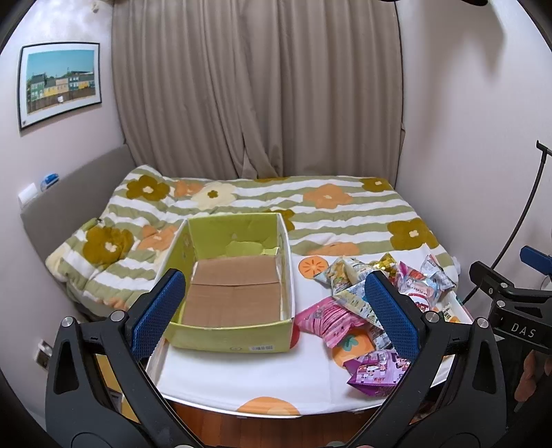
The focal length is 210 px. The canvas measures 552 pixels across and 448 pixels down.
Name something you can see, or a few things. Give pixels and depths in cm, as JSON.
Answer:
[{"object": "white table", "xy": [259, 376], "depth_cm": 29.5}, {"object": "empty green cardboard box", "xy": [238, 341], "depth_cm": 29.3}, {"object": "pink bag", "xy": [328, 321], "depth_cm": 33.3}, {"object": "flowered striped quilt", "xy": [311, 207], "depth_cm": 113.9}]

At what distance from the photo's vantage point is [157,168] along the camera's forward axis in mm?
1506

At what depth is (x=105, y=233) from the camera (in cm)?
79.5

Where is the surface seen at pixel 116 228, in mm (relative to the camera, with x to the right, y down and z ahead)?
(-837, 91, 877)

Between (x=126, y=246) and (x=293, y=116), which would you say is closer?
(x=126, y=246)

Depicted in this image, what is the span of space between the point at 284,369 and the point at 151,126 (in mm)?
1676

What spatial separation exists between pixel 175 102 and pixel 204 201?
809 mm

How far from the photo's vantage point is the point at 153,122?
1.31m

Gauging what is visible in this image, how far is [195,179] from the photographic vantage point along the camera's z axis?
5.022 ft

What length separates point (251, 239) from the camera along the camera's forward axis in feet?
1.83

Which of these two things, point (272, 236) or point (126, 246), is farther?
point (126, 246)

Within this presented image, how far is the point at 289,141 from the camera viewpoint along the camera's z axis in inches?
57.90

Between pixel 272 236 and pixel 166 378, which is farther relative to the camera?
pixel 272 236

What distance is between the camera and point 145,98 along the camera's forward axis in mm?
1193

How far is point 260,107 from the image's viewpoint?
1.31 metres

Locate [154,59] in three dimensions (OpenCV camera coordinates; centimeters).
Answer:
(-88.4, -109.9, 104.6)

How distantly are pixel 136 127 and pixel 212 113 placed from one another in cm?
66.3

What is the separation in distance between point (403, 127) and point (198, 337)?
1639mm
